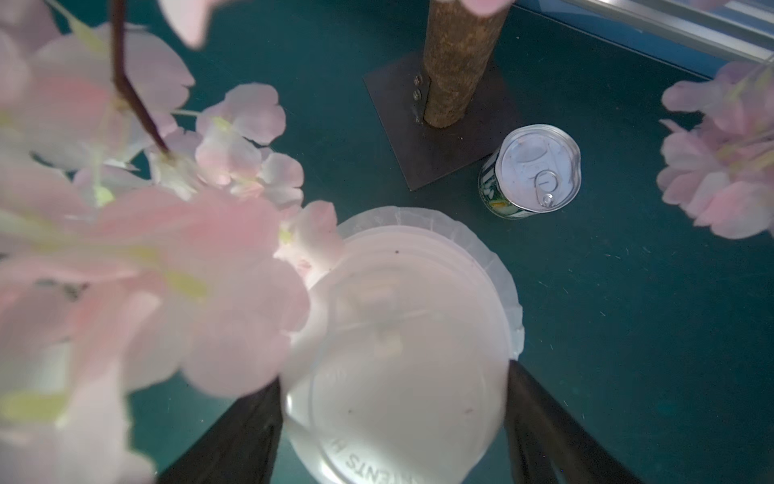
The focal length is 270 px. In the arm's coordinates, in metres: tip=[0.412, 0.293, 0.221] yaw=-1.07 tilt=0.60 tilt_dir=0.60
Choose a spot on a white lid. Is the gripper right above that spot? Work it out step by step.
White lid: pixel (393, 377)
Spot straight below the gripper: (387, 388)
Error right in the picture ≈ 0.003 m
Error up in the picture ≈ 0.007 m
Picture right, in the arm's axes = (cos(yaw), sin(yaw)) = (cos(-1.07), sin(-1.07)) = (0.480, -0.877)
Picture up, in the arm's axes = (-sin(yaw), cos(yaw)) = (0.877, 0.480)
Move = error right · picture right + error up · picture up = 0.003 · (0.480, -0.877) + 0.007 · (0.877, 0.480) = (0.008, 0.001) m
Goal = tip + move = (0.412, 0.293) + (0.008, 0.001) = (0.420, 0.294) m
Distance to move = √(0.008² + 0.001²) = 0.008 m
Lined up (within 0.02 m)? 0.008 < 0.02, so yes
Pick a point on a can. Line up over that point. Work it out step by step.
Can: pixel (530, 174)
Spot straight below the gripper: (387, 388)
Error right in the picture ≈ 0.119 m
Error up in the picture ≈ 0.120 m
Picture right, in the arm's axes = (cos(yaw), sin(yaw)) = (cos(-1.07), sin(-1.07)) = (0.480, -0.877)
Picture up, in the arm's axes = (-sin(yaw), cos(yaw)) = (0.877, 0.480)
Move = error right · picture right + error up · picture up = 0.119 · (0.480, -0.877) + 0.120 · (0.877, 0.480) = (0.162, -0.047) m
Goal = tip + move = (0.412, 0.293) + (0.162, -0.047) = (0.574, 0.246) m
Distance to move = √(0.162² + (-0.047)²) = 0.169 m
Already lined up (within 0.02 m)? 0.169 ≥ 0.02, so no
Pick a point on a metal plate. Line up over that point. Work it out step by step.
Metal plate: pixel (433, 152)
Spot straight below the gripper: (387, 388)
Error right in the picture ≈ 0.040 m
Error up in the picture ≈ 0.165 m
Picture right, in the arm's axes = (cos(yaw), sin(yaw)) = (cos(-1.07), sin(-1.07)) = (0.480, -0.877)
Picture up, in the arm's axes = (-sin(yaw), cos(yaw)) = (0.877, 0.480)
Move = error right · picture right + error up · picture up = 0.040 · (0.480, -0.877) + 0.165 · (0.877, 0.480) = (0.164, 0.044) m
Goal = tip + move = (0.412, 0.293) + (0.164, 0.044) = (0.576, 0.337) m
Distance to move = √(0.164² + 0.044²) = 0.170 m
Already lined up (within 0.02 m)? 0.170 ≥ 0.02, so no
